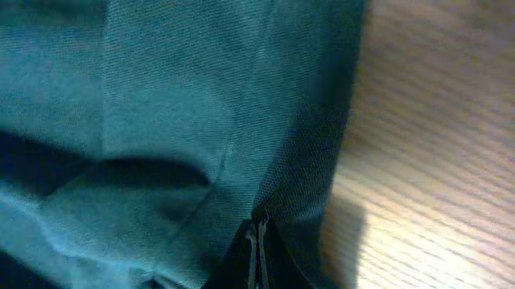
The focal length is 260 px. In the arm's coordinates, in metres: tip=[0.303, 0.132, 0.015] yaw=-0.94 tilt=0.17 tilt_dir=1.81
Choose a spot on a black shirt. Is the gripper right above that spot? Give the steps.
Black shirt: at (161, 104)
Where the gripper would land: (260, 213)
Error right in the picture ≈ -0.042 m
Error up in the picture ≈ 0.043 m
Picture right, in the arm's axes = (cos(yaw), sin(yaw)) = (cos(-0.94), sin(-0.94)) = (0.590, -0.808)
Picture up, in the arm's axes = (-sin(yaw), cos(yaw)) = (0.808, 0.590)
Move = error right × picture right + error up × picture up = -0.042 × (0.590, -0.808) + 0.043 × (0.808, 0.590) = (0.010, 0.059) m
New position = tip + move = (0.303, 0.132) + (0.010, 0.059) = (0.313, 0.191) m
Length of the move = √(0.010² + 0.059²) = 0.060 m
Lined up (within 0.02 m)? 0.060 ≥ 0.02, so no
